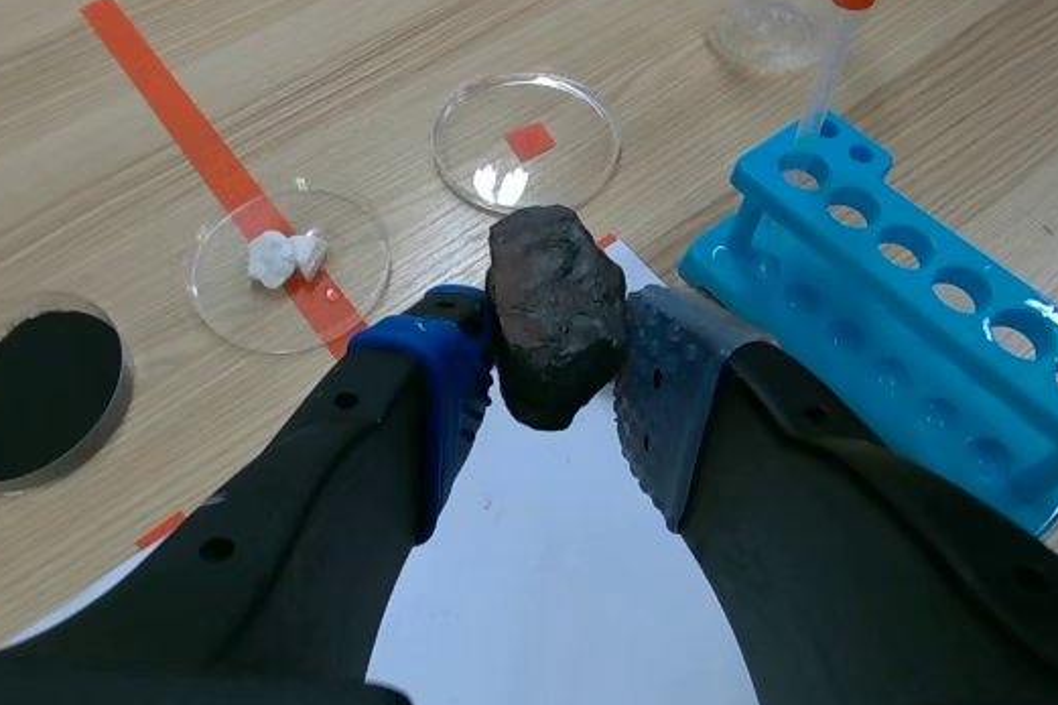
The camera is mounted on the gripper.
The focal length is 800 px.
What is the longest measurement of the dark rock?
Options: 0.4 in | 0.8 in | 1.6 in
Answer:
1.6 in
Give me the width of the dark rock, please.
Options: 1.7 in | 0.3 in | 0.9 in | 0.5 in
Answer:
0.9 in
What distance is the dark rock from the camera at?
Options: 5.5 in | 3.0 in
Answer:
5.5 in
